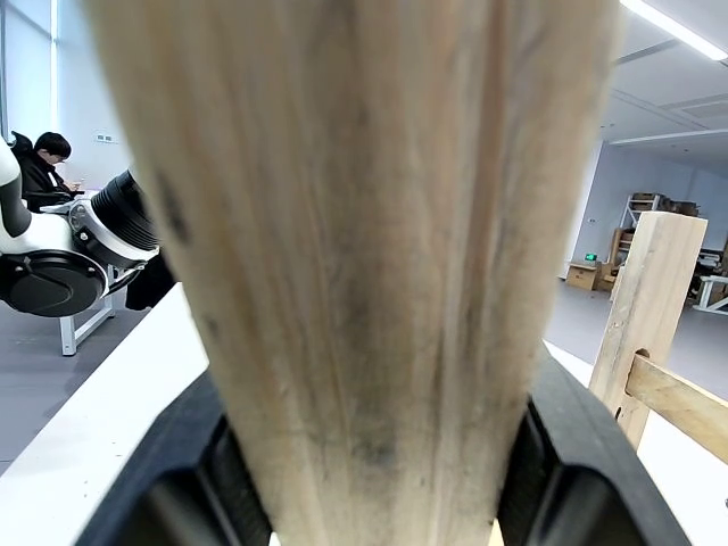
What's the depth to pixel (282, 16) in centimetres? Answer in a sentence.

Looking through the camera, pixel (282, 16) is about 3.9 centimetres away.

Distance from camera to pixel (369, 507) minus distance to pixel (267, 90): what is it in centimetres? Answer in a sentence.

Relative to pixel (267, 90), pixel (369, 507) is further back by 2.6 centimetres.

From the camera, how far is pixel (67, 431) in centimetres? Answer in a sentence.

From where the picture was taken, pixel (67, 431) is about 31.9 centimetres away.

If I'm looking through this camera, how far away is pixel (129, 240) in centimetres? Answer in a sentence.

The distance between the lens and pixel (129, 240) is 29.0 centimetres.

